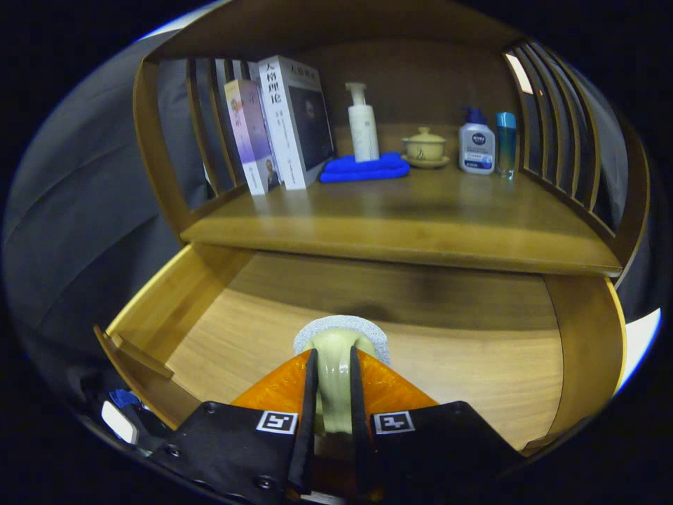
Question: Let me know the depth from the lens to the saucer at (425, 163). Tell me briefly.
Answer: Roughly 33.8 cm from the viewpoint.

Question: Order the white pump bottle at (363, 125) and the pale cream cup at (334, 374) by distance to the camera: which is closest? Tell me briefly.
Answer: The pale cream cup is closest.

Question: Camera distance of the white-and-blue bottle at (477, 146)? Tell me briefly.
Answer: The camera is 28.2 cm from the white-and-blue bottle at (477, 146).

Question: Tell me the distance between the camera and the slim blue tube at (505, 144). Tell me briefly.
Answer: I'd estimate 26.4 cm.

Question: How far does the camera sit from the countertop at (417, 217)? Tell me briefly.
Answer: The camera is 20.4 cm from the countertop at (417, 217).

